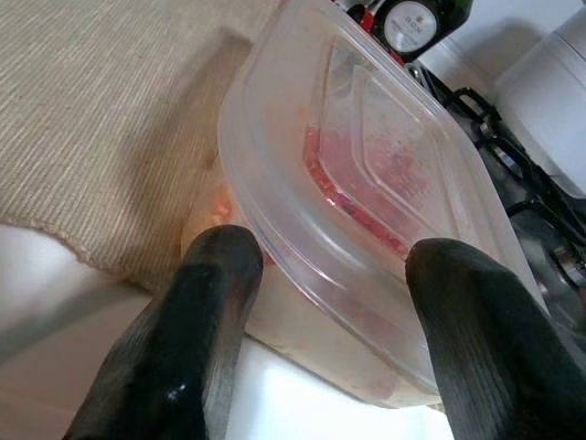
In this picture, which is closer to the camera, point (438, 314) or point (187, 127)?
point (438, 314)

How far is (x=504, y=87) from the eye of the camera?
1.703 feet

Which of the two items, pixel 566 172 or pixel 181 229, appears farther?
pixel 566 172

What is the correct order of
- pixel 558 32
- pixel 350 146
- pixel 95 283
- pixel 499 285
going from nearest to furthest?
pixel 499 285 → pixel 95 283 → pixel 350 146 → pixel 558 32

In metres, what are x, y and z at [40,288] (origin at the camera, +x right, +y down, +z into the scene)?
(-0.064, 0.017, 0.115)

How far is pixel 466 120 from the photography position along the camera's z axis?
56.0cm

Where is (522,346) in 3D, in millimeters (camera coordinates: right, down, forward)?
(31, 17, 61)

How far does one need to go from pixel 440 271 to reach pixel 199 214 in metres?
0.085

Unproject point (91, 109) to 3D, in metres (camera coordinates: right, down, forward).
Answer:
(-0.070, -0.038, 0.156)

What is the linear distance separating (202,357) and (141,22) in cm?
19.4

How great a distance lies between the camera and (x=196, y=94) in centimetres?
19.7

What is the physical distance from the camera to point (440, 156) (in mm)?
234

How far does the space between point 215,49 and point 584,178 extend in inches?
18.15

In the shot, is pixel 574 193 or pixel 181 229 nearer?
pixel 181 229

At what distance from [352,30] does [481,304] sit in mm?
222

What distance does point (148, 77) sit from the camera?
0.605ft

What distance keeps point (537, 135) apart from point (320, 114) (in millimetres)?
416

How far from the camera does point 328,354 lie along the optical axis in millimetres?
153

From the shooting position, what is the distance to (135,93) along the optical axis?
0.173 m

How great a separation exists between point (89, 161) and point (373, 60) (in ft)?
0.550

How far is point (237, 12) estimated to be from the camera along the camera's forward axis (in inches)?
11.29

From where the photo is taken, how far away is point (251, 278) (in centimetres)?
9.6

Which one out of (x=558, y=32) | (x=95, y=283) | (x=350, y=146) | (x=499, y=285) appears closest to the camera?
(x=499, y=285)
